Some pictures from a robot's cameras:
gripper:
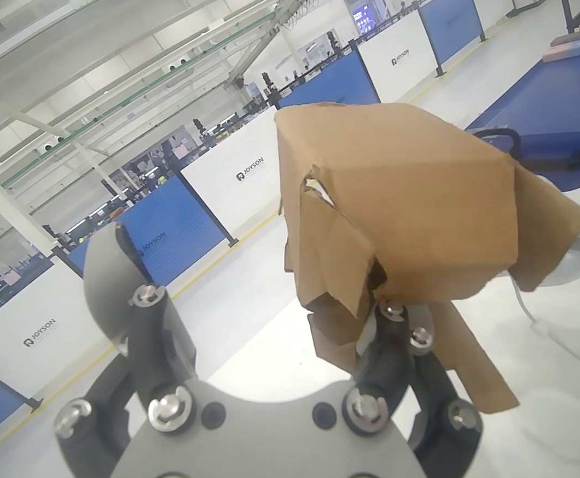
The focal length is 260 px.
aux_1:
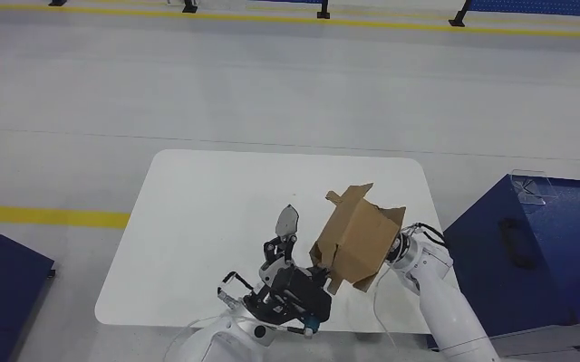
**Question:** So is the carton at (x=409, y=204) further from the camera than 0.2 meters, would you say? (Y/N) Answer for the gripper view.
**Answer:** N

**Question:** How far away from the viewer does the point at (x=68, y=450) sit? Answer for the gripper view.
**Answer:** 0.06 meters

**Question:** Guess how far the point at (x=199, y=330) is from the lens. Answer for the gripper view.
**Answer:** 2.24 meters

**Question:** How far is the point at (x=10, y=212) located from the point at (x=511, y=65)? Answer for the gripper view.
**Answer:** 6.21 meters

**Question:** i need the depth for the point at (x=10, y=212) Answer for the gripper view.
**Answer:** 2.75 meters

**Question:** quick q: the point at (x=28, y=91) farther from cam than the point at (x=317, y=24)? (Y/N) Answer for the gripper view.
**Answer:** N

